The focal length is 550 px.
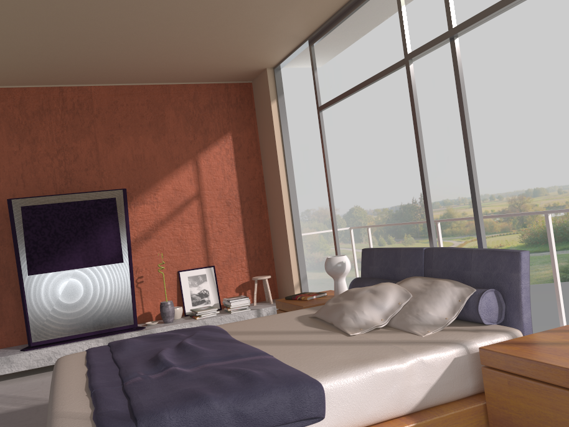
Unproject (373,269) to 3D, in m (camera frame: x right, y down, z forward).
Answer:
(0.68, 0.43, 4.25)

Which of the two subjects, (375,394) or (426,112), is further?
(426,112)

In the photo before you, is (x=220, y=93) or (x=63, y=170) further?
(x=220, y=93)

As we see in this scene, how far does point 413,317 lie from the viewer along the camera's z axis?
304 centimetres

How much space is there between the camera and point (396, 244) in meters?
23.0

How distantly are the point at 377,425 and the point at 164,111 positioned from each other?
5.28 metres

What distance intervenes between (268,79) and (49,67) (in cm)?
247

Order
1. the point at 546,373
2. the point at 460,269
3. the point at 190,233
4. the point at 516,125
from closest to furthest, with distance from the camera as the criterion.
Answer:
the point at 546,373, the point at 460,269, the point at 190,233, the point at 516,125

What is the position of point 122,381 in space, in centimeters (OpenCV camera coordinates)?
(-78, 80, 266)

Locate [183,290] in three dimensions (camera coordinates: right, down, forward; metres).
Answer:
(-1.22, 0.94, 6.74)

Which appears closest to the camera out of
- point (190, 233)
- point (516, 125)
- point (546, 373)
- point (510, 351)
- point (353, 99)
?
point (546, 373)

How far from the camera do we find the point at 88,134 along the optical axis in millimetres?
6499

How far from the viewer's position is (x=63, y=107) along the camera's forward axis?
6.42 meters

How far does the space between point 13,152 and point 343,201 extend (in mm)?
18363

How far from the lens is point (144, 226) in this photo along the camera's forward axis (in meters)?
6.67

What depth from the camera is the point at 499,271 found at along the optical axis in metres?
3.01

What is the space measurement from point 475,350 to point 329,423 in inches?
32.1

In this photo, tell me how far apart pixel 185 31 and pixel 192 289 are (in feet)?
10.1

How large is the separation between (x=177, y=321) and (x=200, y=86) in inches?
116

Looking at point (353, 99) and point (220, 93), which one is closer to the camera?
point (220, 93)

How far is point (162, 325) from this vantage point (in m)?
6.20

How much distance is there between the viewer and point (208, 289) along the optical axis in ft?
22.5

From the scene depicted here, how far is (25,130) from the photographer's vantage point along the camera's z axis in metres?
6.25
